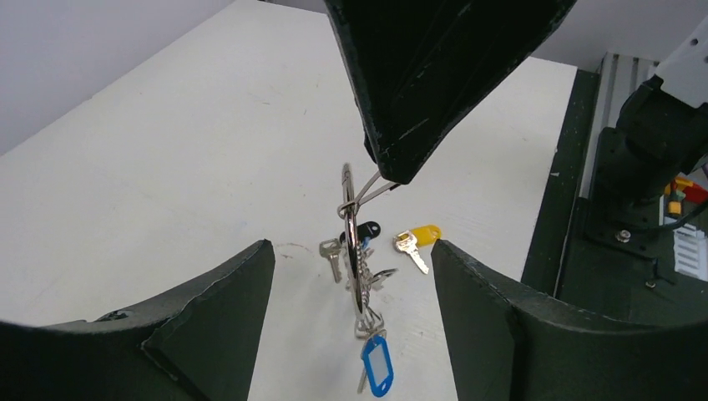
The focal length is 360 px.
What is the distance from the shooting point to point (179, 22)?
68.7 cm

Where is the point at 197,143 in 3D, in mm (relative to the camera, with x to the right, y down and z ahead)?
(-229, -87, 513)

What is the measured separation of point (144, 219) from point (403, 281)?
318mm

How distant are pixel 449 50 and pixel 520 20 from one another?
20mm

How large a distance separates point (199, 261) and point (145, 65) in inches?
17.78

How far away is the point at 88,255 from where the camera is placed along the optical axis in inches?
16.08

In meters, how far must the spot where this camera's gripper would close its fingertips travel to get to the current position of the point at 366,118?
0.054

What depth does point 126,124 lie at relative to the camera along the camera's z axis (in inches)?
21.55

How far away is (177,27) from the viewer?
0.687 meters

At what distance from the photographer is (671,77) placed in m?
0.308

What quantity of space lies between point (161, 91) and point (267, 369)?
494 mm

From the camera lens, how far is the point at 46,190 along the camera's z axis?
47.2 cm

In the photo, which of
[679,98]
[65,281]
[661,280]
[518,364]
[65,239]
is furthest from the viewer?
[65,239]

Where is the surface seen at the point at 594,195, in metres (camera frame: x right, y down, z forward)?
(0.277, -0.011, 0.420)

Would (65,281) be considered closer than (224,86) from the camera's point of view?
Yes

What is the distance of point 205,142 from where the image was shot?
51.4cm

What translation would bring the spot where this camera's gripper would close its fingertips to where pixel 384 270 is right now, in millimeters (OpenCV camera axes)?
(29, 50, 231)

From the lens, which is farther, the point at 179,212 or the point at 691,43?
the point at 179,212

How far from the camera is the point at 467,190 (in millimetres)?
441

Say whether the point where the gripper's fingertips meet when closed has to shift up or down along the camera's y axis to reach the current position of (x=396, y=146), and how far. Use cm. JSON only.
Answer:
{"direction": "up", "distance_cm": 4.0}

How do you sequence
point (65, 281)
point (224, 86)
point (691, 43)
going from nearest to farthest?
point (691, 43), point (65, 281), point (224, 86)

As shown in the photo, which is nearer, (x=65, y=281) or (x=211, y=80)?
(x=65, y=281)

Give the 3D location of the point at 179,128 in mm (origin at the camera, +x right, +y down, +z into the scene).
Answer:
(-266, -114, 536)

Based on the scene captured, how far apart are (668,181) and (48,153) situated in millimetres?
791

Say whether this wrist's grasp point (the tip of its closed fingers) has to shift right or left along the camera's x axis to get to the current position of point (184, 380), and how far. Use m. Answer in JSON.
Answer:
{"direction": "left", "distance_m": 0.034}

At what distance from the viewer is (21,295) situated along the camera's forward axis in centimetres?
38.3

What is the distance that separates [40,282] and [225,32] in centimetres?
53.2
